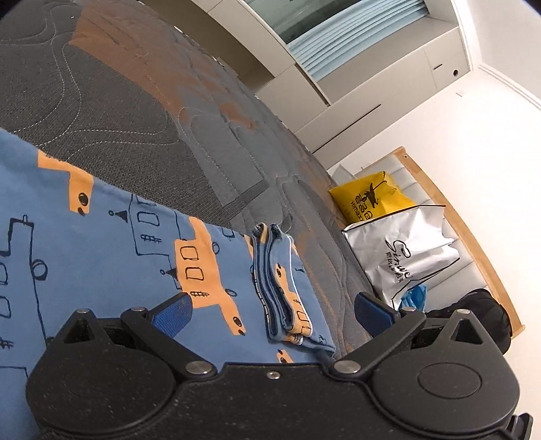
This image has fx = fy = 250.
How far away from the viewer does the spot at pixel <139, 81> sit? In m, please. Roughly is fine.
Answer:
0.3
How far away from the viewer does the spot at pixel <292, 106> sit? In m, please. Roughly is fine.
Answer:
1.7
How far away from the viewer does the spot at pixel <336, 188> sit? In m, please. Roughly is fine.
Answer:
1.1
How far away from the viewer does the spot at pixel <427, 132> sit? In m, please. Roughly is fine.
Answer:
1.7
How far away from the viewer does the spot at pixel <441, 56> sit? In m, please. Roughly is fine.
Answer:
1.4
